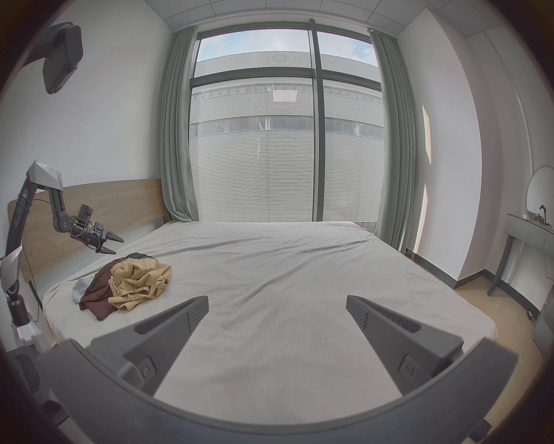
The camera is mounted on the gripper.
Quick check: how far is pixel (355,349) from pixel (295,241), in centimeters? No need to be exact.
75 cm
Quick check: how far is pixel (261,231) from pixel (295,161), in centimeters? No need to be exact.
83 cm
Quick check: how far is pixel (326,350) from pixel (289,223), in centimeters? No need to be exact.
119 cm
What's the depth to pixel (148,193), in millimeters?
1132 mm
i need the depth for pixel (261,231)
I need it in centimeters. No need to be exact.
120 cm
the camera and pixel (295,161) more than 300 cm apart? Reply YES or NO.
NO
